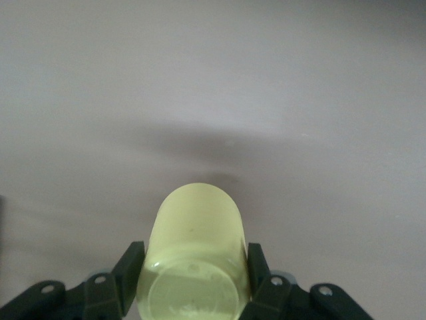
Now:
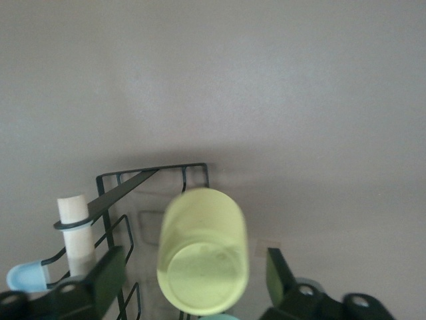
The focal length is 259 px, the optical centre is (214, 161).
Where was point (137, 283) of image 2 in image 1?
out of view
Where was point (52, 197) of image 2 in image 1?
out of view
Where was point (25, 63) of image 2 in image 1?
out of view
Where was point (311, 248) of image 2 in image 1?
hidden
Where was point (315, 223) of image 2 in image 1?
[83, 277]
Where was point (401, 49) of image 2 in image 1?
[183, 155]
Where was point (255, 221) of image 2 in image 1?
[32, 260]
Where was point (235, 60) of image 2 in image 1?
[41, 121]
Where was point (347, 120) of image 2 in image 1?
[126, 200]
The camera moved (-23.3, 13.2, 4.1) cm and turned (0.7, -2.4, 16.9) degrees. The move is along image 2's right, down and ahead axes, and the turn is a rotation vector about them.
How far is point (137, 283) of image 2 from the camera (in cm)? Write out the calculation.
Match in image 1: out of view, so can't triangulate
Depth by eye ≈ 32.8 cm
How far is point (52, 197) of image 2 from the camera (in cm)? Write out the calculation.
Match in image 1: out of view, so can't triangulate
Depth by eye ≈ 31.7 cm
